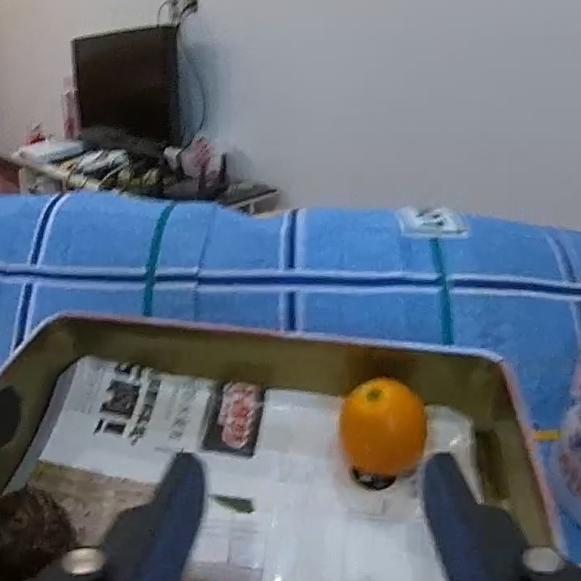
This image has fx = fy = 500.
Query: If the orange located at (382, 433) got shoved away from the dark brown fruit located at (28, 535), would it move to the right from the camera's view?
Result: yes
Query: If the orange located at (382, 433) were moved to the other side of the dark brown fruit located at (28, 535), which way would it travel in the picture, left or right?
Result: left
